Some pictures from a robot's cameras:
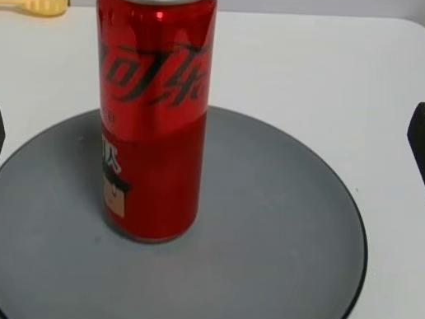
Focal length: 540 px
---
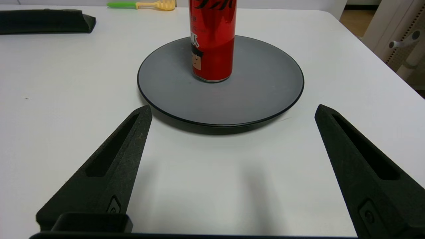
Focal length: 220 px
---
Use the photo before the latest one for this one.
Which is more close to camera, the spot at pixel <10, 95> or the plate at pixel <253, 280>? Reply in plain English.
Looking at the spot at pixel <10, 95> and the plate at pixel <253, 280>, the camera sits closer to the plate at pixel <253, 280>.
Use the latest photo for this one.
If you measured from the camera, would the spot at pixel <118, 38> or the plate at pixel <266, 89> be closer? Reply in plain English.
Measured from the camera, the closer of the spot at pixel <118, 38> and the plate at pixel <266, 89> is the plate at pixel <266, 89>.
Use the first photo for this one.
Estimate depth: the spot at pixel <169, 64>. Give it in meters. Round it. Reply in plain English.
The spot at pixel <169, 64> lies at roughly 0.24 metres from the camera.
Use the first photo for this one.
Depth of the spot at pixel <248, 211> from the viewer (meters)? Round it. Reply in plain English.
The range from the camera to the spot at pixel <248, 211> is 0.34 metres.
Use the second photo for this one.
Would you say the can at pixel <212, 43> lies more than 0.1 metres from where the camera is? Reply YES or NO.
YES
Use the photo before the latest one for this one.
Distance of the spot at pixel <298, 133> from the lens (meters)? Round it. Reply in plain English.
The spot at pixel <298, 133> lies at roughly 0.43 metres from the camera.
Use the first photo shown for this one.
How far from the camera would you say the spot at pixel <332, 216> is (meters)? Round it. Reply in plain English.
The distance from the camera to the spot at pixel <332, 216> is 0.33 metres.
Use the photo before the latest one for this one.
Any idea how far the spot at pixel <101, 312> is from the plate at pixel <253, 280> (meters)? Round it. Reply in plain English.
Going straight from the spot at pixel <101, 312> to the plate at pixel <253, 280> covers 0.08 metres.
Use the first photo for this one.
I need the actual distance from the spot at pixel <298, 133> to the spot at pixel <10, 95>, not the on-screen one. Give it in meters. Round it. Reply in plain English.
As the crow flies, the spot at pixel <298, 133> to the spot at pixel <10, 95> is 0.24 metres.
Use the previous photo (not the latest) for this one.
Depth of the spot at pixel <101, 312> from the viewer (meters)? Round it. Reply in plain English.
The camera is separated from the spot at pixel <101, 312> by 0.27 metres.
